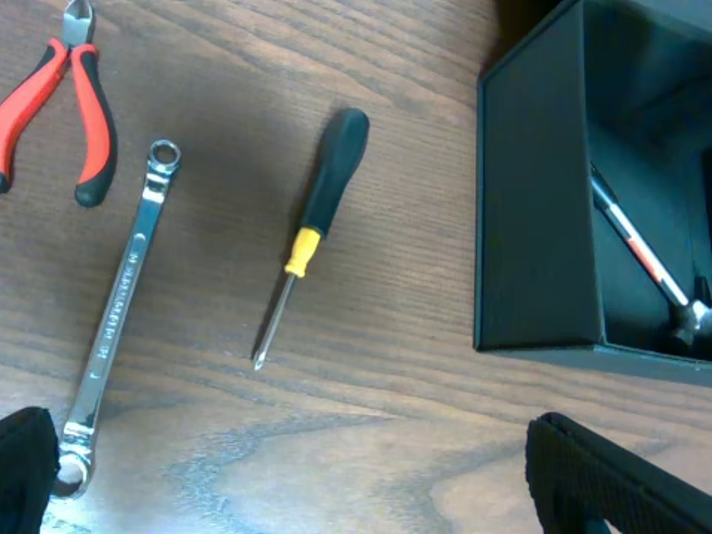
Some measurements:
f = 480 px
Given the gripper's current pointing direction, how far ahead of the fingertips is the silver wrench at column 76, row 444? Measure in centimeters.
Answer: about 7.9 centimeters
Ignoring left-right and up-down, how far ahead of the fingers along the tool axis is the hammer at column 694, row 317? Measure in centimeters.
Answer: about 19.2 centimeters
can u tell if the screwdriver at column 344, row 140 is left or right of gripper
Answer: right
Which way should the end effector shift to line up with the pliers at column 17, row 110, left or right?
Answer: left
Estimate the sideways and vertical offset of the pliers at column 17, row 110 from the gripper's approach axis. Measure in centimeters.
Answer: 12.6 centimeters left / 4.0 centimeters up
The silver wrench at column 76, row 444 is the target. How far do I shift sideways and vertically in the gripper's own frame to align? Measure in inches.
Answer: 3.6 inches left / 3.3 inches down
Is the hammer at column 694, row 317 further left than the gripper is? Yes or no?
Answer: no
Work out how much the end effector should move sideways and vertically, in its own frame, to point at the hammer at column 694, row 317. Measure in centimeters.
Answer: 25.9 centimeters right / 9.2 centimeters down
